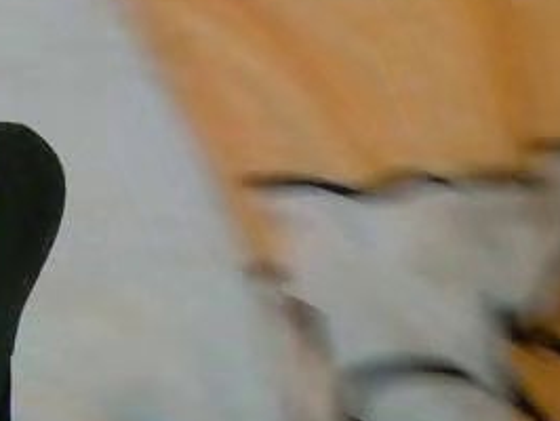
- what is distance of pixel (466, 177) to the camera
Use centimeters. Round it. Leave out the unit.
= 35
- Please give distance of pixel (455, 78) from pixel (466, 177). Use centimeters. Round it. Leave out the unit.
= 5
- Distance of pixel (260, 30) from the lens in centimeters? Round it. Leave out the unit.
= 36
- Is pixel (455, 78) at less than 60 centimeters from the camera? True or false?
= true
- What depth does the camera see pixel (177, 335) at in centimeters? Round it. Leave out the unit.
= 30
